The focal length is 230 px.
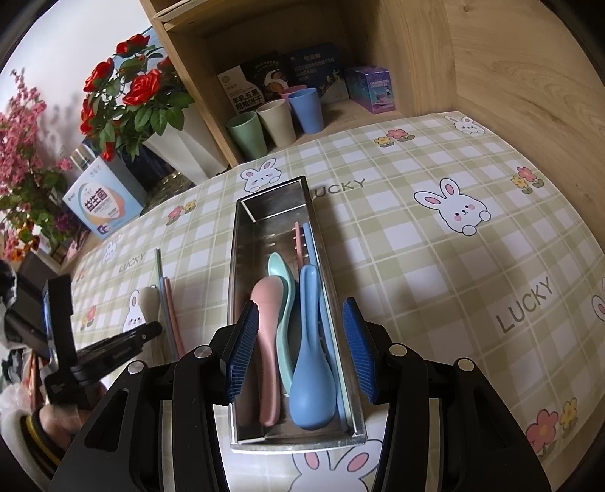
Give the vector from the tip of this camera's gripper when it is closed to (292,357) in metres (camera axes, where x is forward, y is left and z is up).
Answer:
(0.049, 0.006, -0.050)

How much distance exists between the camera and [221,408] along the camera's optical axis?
0.177m

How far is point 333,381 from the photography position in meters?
0.160

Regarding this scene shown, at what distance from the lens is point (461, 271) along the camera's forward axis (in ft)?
0.608

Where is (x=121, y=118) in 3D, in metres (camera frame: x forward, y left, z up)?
(0.290, 0.331, 0.249)

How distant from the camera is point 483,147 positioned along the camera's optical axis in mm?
280

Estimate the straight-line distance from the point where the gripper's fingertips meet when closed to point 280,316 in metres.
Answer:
0.081

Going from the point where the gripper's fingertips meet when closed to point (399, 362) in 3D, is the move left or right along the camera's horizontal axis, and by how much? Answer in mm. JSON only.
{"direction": "right", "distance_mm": 34}

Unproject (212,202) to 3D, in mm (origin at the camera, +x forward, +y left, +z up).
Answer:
(404, 158, 90)

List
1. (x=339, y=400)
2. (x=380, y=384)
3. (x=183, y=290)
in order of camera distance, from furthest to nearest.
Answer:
(x=183, y=290) > (x=339, y=400) > (x=380, y=384)

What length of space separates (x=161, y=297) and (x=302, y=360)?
237 millimetres

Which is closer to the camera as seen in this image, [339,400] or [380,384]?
[380,384]

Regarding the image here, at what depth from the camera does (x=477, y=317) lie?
6.10 inches

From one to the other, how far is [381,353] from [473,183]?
29.5 cm

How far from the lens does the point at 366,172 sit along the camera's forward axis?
0.319 metres

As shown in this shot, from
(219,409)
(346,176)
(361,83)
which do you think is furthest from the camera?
(361,83)

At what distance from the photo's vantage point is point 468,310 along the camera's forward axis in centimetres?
16.2

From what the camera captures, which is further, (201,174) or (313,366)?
(201,174)

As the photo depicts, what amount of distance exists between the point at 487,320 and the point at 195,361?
21.8 centimetres

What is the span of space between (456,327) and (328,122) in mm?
544

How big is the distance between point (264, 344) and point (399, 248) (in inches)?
6.38

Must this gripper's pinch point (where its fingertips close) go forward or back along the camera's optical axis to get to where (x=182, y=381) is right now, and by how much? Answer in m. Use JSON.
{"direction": "back", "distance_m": 0.070}

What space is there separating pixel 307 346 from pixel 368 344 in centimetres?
10.6

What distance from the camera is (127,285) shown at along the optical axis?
346 millimetres

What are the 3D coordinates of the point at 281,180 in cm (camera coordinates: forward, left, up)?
(37.3, 2.8, 11.6)

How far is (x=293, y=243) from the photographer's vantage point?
276mm

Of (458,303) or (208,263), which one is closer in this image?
(458,303)
